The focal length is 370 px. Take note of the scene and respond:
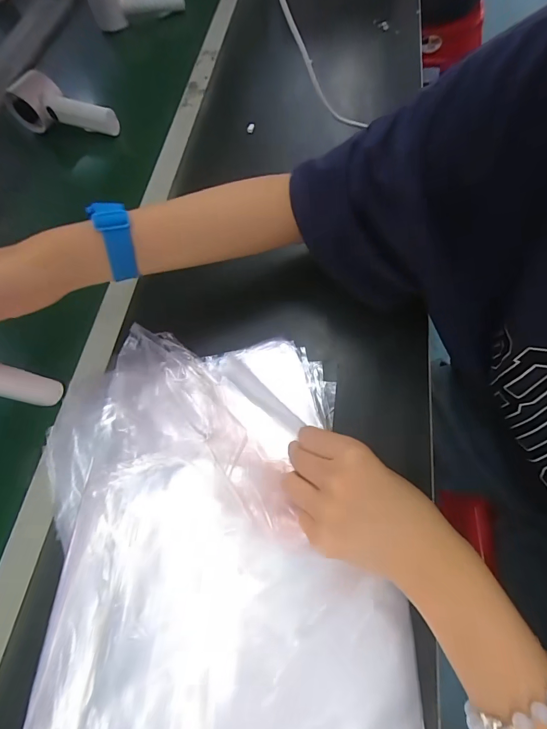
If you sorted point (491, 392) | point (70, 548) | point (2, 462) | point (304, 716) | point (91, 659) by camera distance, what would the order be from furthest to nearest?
point (2, 462) → point (491, 392) → point (70, 548) → point (91, 659) → point (304, 716)

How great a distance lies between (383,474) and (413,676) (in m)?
0.14

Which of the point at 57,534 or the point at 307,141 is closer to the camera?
the point at 57,534

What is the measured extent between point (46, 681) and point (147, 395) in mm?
208

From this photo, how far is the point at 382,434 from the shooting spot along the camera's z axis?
0.35 metres

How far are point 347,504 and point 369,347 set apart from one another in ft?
0.56

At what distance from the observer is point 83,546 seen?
0.936 ft

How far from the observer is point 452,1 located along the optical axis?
2.785 feet

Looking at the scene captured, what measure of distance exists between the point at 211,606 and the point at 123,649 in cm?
6.4

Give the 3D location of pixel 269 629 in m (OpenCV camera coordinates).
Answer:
(-0.002, 0.171, 0.242)

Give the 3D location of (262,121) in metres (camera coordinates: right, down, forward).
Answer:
(-0.016, -0.401, 0.591)

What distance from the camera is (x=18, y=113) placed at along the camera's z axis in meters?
0.51

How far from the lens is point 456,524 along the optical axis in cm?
44.6

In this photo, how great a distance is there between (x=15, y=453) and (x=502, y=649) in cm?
54.3

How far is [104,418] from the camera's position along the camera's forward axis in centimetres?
34.2

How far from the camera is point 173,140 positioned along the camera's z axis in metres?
0.53

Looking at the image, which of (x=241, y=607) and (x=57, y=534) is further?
(x=57, y=534)

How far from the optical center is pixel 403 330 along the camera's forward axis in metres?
0.33

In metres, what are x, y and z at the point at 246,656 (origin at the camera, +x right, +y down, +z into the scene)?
(-0.016, 0.183, 0.237)

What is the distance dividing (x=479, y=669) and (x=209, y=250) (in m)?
0.33

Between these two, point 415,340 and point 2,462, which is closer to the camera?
point 415,340

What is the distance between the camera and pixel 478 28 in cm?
94.8

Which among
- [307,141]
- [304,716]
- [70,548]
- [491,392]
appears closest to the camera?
[304,716]
